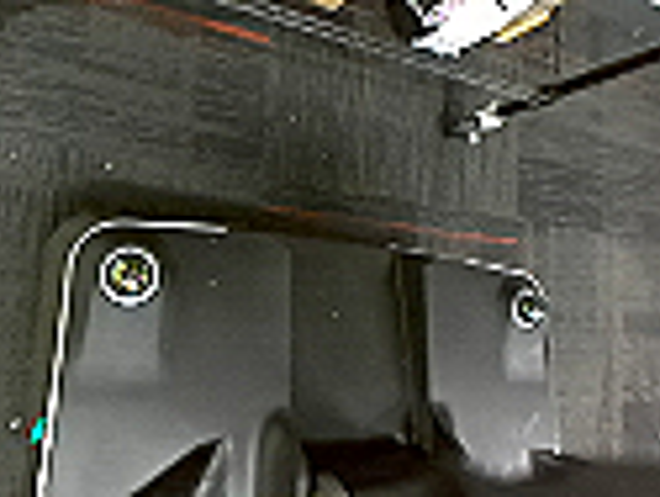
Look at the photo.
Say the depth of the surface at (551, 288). The camera is 1183 millimeters from the surface at (551, 288).
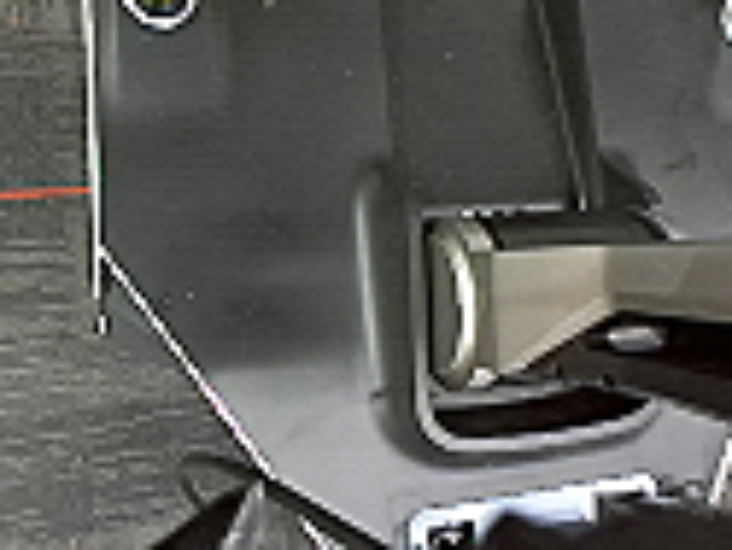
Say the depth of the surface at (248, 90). The camera is 408 millimeters from the surface at (248, 90).
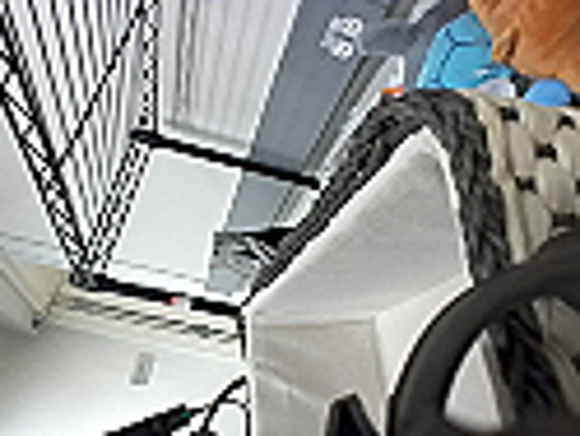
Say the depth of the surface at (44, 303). The camera is 2513 millimeters from the surface at (44, 303).
